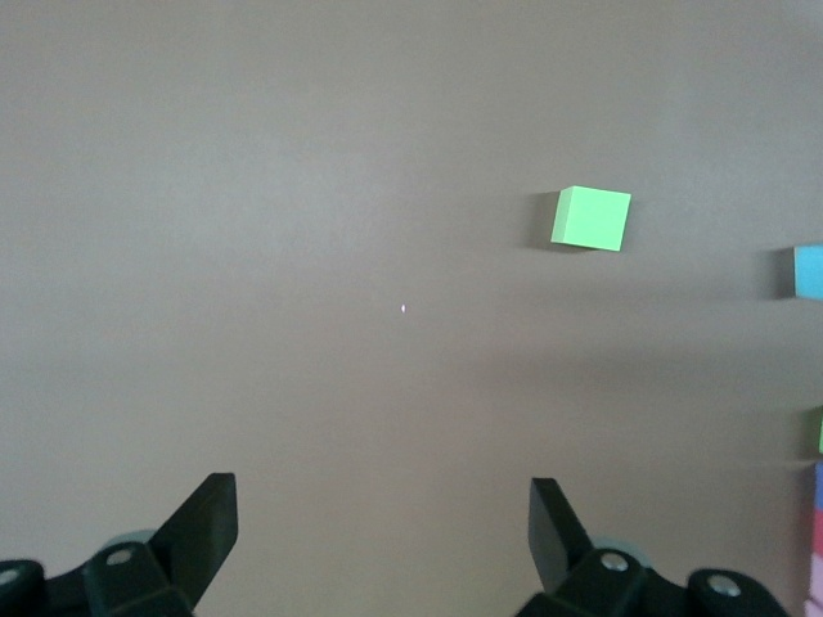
* **in-plane offset from the gripper's centerline to the green block at <589, 219> (mm; positive means right and up):** 193, 130
